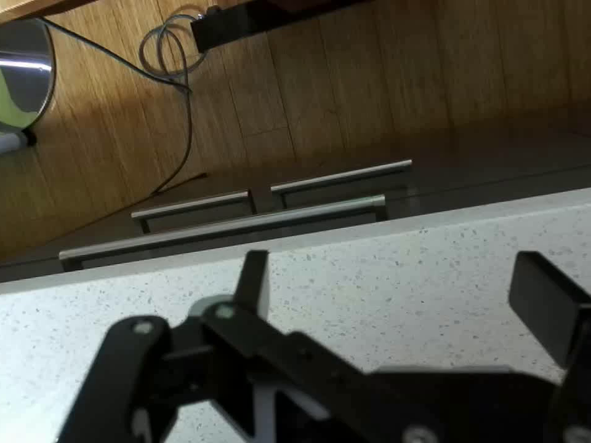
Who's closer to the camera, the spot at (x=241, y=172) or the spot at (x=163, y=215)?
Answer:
The spot at (x=163, y=215)
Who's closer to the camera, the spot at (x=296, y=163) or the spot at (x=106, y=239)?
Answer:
The spot at (x=106, y=239)
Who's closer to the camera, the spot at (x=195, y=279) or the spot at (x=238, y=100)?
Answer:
The spot at (x=195, y=279)
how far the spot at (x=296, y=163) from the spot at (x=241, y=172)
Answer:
Approx. 149mm
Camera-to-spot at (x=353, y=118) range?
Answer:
Approx. 1184mm
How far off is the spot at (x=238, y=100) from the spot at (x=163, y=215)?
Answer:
Approx. 710mm
